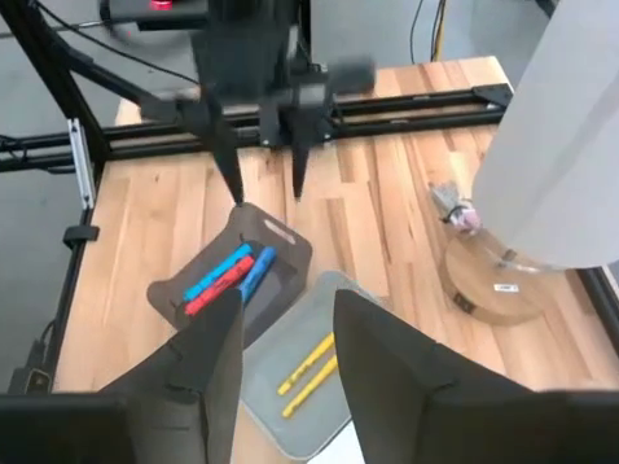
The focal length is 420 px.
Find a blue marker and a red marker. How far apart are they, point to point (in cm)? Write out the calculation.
Blue marker: pixel (264, 259), depth ~ 61.8 cm
Red marker: pixel (236, 272), depth ~ 60.8 cm
Gap across the image ~ 4.5 cm
Depth gap = 61.8 - 60.8 = 1.0 cm
Total distance = sqrt(gap across the image**2 + depth gap**2) = sqrt(4.5**2 + 1.0**2) = 4.6 cm
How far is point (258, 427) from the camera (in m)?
0.510
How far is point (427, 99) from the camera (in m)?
0.757
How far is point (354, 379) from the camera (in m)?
0.092
